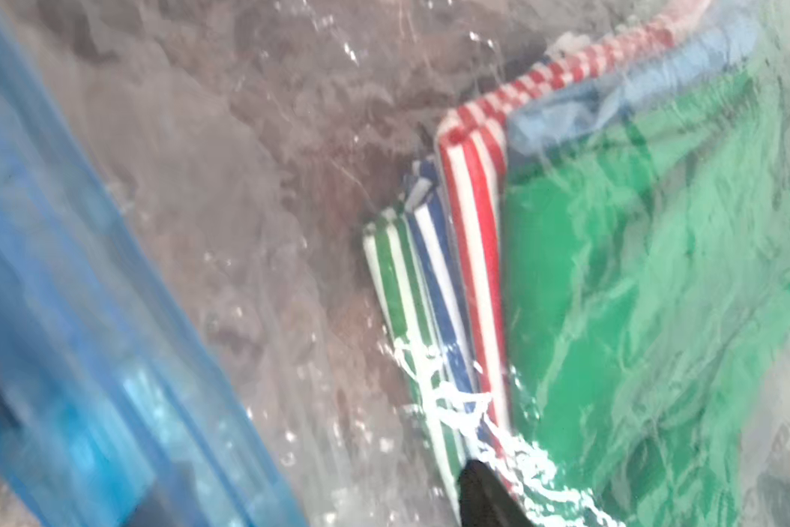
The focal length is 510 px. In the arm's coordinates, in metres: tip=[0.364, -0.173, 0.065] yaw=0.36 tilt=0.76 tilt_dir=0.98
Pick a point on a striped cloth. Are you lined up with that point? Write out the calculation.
Striped cloth: at (479, 197)
Where the gripper would land, going straight down: (206, 393)
Error right in the image ~ 0.074 m
Error up in the image ~ 0.048 m
Image right, in the arm's axes = (cos(yaw), sin(yaw)) = (cos(0.36), sin(0.36)) = (0.936, 0.352)
Image up, in the arm's axes = (-sin(yaw), cos(yaw)) = (-0.352, 0.936)
Move = error right * image right + error up * image up = 0.074 * (0.936, 0.352) + 0.048 * (-0.352, 0.936) = (0.052, 0.071) m
Goal = tip + move = (0.364, -0.173) + (0.052, 0.071) = (0.416, -0.102) m
Distance to move = sqrt(0.052**2 + 0.071**2) = 0.088 m
Lined up (within 0.02 m)? 0.088 >= 0.02, so no
